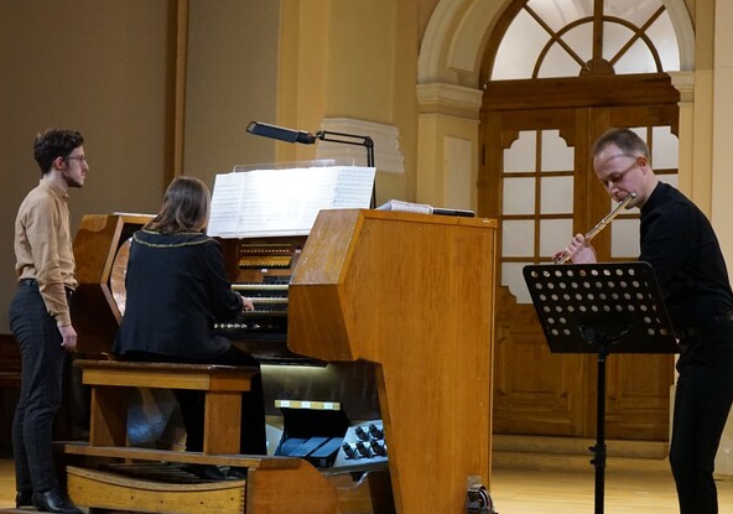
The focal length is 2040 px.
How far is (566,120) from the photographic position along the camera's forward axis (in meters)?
13.6

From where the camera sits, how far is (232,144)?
41.2ft

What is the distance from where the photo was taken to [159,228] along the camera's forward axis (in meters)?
6.80

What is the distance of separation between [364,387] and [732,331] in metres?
2.01

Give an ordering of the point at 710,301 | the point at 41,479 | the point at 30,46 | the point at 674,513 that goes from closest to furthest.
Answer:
the point at 710,301 → the point at 41,479 → the point at 674,513 → the point at 30,46

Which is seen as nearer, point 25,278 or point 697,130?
point 25,278

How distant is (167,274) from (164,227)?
22 centimetres

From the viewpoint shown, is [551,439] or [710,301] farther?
[551,439]

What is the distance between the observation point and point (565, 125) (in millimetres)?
13576

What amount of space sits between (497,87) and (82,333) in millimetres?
6671

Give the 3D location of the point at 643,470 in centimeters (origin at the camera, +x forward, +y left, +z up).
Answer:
(1209, -164, -126)

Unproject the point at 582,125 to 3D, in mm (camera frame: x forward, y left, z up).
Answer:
(13487, -1430, 869)

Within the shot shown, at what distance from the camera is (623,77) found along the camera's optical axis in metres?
13.2

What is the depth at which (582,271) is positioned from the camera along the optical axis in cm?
584

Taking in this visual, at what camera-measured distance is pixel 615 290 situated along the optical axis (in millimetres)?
5791

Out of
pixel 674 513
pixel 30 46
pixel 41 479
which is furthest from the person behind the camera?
pixel 30 46

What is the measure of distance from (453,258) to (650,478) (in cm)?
507

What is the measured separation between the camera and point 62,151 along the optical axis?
7.10 m

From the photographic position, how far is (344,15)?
12.4 meters

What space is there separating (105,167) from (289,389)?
5.02m

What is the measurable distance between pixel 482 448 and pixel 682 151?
18.7 feet

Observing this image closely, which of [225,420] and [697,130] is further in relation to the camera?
[697,130]

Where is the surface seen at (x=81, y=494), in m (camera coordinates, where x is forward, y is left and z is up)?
(6.82, 0.95, -0.79)
